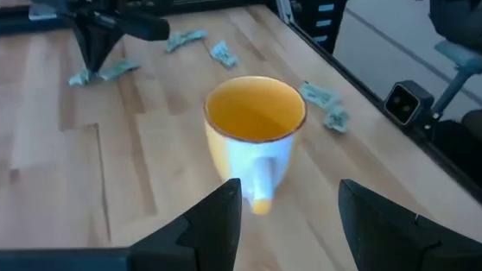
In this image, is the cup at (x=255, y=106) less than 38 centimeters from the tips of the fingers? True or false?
true
